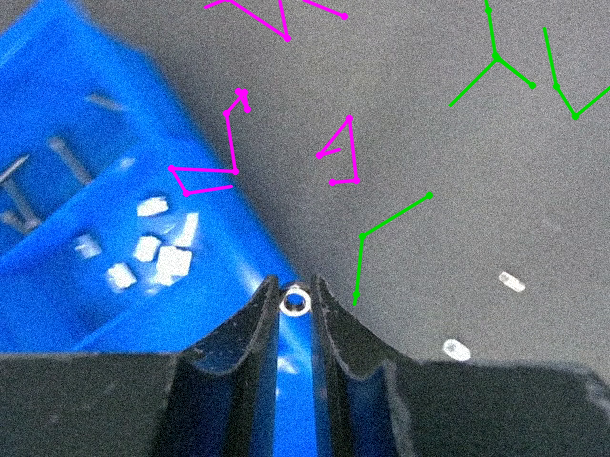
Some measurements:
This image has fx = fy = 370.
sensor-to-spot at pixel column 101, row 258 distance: 31.0 cm
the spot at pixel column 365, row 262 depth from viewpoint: 28.8 cm
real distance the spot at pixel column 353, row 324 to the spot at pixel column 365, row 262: 19.7 cm
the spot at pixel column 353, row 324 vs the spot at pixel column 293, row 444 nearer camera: the spot at pixel column 353, row 324
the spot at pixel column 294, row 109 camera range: 28.0 cm
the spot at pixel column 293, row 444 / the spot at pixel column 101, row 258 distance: 22.2 cm
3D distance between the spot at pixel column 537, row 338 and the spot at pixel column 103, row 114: 37.8 cm
